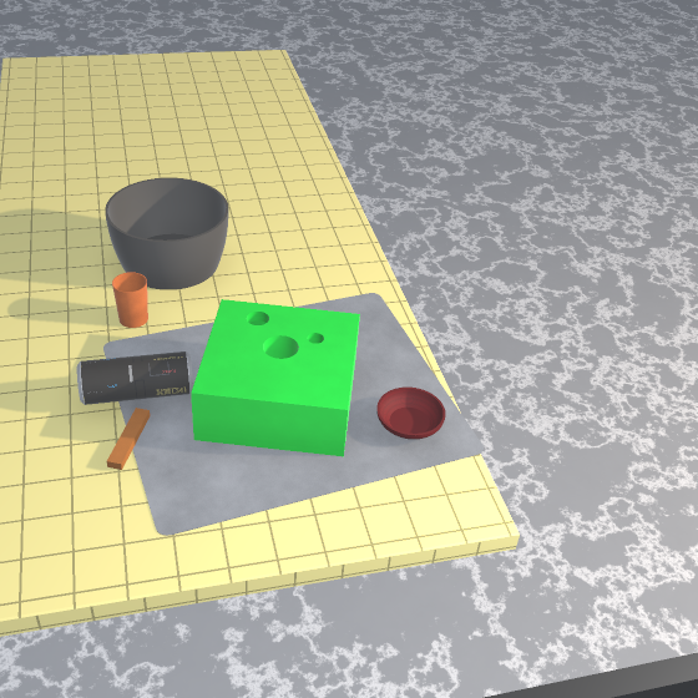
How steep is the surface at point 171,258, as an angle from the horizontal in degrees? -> Approx. 84°
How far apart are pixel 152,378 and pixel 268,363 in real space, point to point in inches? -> Approx. 5.6in
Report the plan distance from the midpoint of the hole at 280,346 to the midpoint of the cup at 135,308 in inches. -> Approx. 9.7in
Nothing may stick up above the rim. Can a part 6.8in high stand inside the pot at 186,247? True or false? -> False
